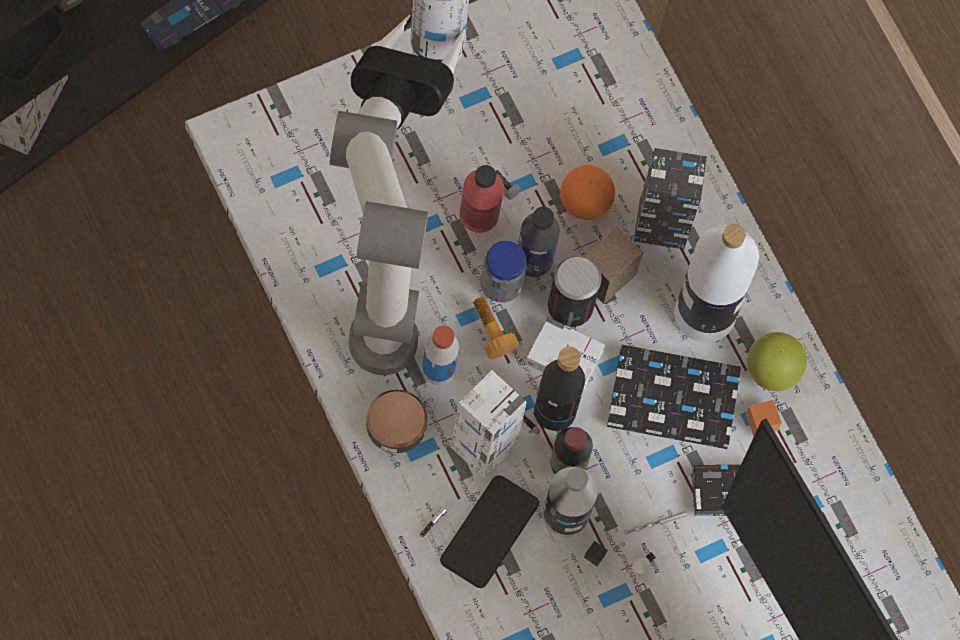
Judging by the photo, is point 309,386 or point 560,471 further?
point 309,386

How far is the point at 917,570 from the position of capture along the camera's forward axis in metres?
4.450

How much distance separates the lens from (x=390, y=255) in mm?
4036

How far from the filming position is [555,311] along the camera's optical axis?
4508mm

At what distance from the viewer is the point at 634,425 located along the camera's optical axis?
4.474 m

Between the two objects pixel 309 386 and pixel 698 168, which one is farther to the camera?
pixel 309 386

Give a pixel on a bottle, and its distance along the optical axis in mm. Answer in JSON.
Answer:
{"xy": [481, 199], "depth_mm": 4478}

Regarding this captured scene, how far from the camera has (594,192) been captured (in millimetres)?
4538

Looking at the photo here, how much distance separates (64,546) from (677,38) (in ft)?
4.298

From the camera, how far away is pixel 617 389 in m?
4.491

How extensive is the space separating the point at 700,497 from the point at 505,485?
27.2 centimetres

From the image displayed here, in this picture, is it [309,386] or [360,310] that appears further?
[309,386]

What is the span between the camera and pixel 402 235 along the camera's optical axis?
4.026m

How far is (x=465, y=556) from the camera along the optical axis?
440.8 cm

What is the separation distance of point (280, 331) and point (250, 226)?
87.2 centimetres

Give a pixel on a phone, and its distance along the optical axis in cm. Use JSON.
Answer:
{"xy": [489, 531], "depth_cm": 442.2}

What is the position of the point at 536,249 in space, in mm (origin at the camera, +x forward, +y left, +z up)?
(4463, -79, 99)

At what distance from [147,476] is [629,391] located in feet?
3.742

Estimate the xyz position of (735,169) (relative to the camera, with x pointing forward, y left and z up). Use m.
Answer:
(5.128, -0.411, 0.242)
